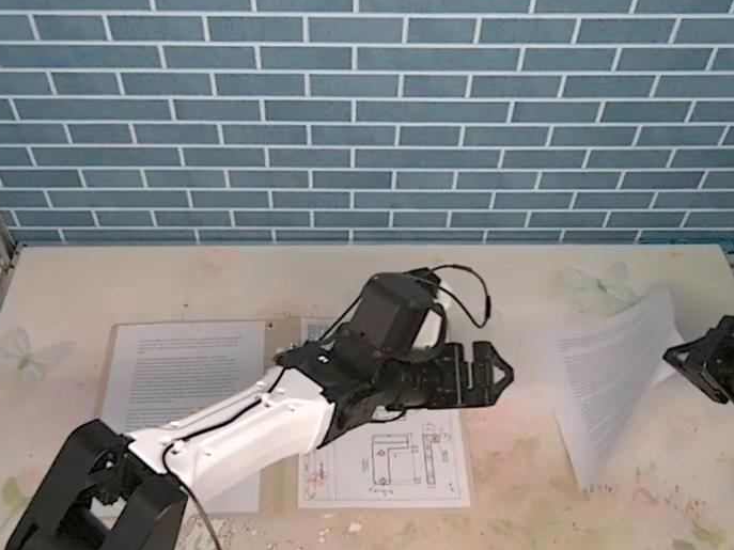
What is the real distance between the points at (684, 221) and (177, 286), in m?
0.81
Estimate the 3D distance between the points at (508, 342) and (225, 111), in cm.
51.6
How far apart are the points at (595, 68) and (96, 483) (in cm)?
83.8
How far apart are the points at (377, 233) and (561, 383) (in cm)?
38.7
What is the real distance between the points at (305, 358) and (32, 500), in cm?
25.3
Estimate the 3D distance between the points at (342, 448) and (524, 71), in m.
0.55
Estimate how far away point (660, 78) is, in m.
1.06
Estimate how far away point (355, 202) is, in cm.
122.3
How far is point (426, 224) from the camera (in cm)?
125.7
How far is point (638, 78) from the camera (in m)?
1.05
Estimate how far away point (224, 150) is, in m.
1.14
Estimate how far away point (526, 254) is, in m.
1.24
